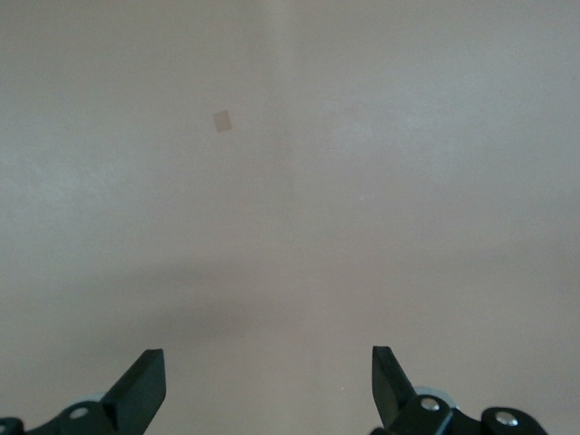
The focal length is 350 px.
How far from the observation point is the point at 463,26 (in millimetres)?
521

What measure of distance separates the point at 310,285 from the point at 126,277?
29.5 centimetres

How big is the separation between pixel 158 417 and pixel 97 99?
52.3 centimetres

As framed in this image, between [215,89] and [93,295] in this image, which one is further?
[93,295]

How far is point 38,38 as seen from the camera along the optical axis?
51.4 cm

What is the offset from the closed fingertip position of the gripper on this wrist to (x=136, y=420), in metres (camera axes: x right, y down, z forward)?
(-0.045, 0.008, -0.040)

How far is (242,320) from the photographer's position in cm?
57.0

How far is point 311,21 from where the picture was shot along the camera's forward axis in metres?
0.517

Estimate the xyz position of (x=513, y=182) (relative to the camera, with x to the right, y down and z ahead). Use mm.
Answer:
(347, -61, 549)

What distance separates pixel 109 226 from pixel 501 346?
66.9cm

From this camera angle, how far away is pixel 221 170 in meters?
0.541

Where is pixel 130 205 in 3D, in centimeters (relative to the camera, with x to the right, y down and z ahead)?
(-25.2, -2.5, 54.6)

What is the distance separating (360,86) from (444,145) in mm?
159

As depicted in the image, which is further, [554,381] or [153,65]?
[554,381]

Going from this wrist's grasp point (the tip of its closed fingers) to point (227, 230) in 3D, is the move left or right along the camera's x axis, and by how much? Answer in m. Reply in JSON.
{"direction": "left", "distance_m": 0.091}

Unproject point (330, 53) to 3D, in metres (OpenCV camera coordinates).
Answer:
(0.056, -0.252, 0.523)

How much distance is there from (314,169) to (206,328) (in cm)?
30.9

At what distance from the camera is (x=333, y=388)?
586 mm

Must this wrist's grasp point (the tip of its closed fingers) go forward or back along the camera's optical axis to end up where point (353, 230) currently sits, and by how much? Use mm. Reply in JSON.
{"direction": "forward", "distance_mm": 390}

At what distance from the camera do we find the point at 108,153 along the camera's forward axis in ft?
1.758

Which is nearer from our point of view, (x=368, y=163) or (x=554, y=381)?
(x=368, y=163)

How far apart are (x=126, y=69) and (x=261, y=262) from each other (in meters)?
0.356

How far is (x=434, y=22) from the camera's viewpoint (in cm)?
51.9

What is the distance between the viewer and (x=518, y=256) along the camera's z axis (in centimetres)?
56.3

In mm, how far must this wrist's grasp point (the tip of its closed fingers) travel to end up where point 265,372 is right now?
459
